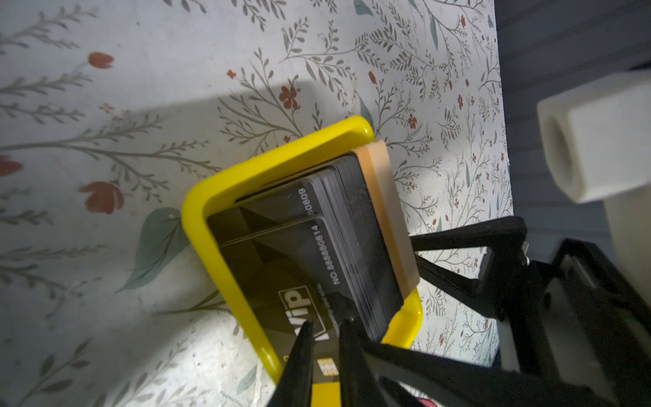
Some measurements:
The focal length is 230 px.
<question>Can you tell me the distance from the gripper's fingers to the yellow tray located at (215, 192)? Use m.</question>
<answer>0.068</answer>
